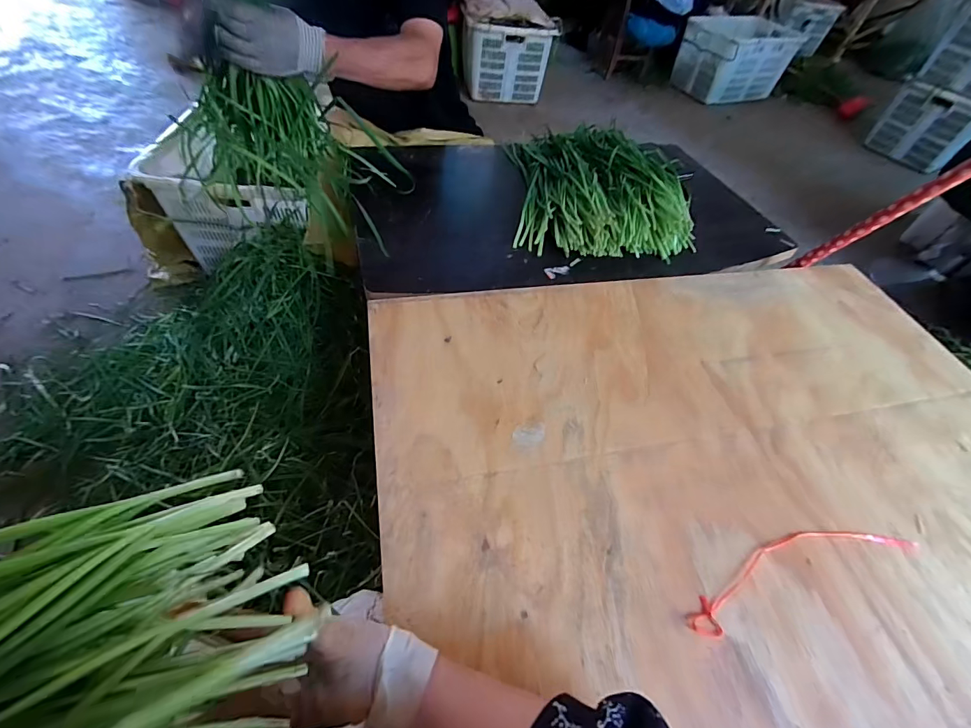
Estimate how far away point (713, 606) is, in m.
0.43
